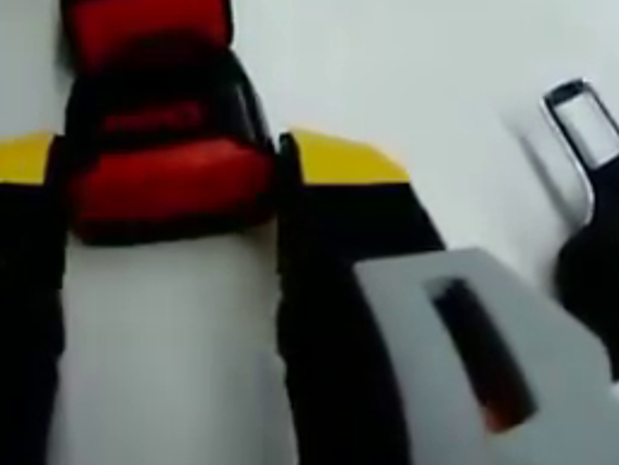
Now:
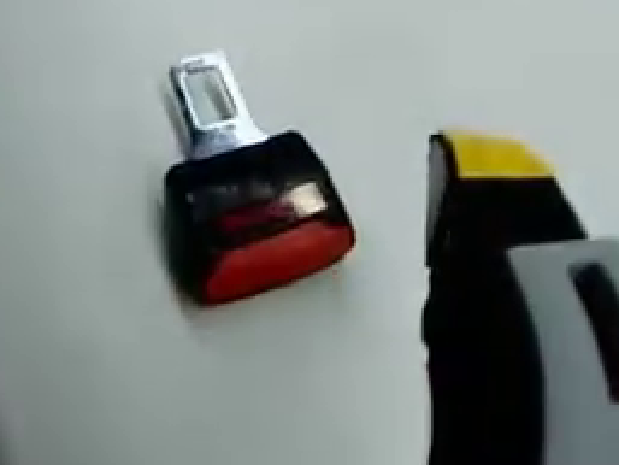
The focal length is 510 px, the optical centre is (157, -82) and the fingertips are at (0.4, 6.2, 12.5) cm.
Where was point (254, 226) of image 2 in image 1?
out of view
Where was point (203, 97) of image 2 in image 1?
[590, 128]
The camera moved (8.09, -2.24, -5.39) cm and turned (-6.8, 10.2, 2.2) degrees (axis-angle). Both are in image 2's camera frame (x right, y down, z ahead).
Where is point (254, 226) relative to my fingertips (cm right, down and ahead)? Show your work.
Match in image 1: out of view, so can't triangulate
Depth: about 11.7 cm
Right of the camera: about 2.6 cm
Down from the camera: about 8.3 cm
Offset = (right, down, depth) - fingertips = (2.6, 8.3, 11.7) - (0.4, 6.2, 12.5) = (2.2, 2.1, -0.8) cm
Between the fingers? no
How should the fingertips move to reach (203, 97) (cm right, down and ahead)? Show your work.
Match in image 1: (590, 128)
Lens distortion: too large to triangulate
Depth: about 16.9 cm
Right of the camera: about 1.6 cm
Down from the camera: about 6.2 cm
Offset = (right, down, depth) - fingertips = (1.6, 6.2, 16.9) - (0.4, 6.2, 12.5) = (1.2, 0.0, 4.4) cm
Between the fingers? no
